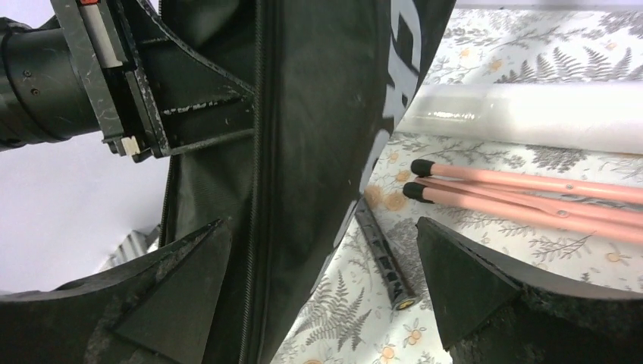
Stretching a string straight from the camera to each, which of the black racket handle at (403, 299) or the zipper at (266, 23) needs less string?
the zipper

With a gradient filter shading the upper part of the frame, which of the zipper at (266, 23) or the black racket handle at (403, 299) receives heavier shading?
the zipper

